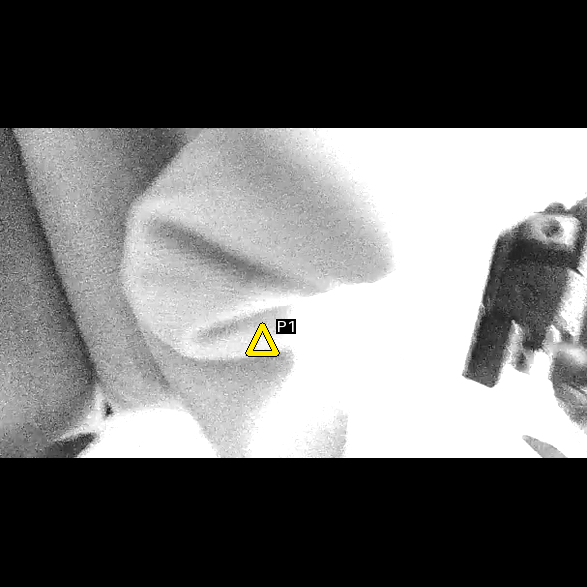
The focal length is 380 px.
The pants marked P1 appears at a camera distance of 7 cm.
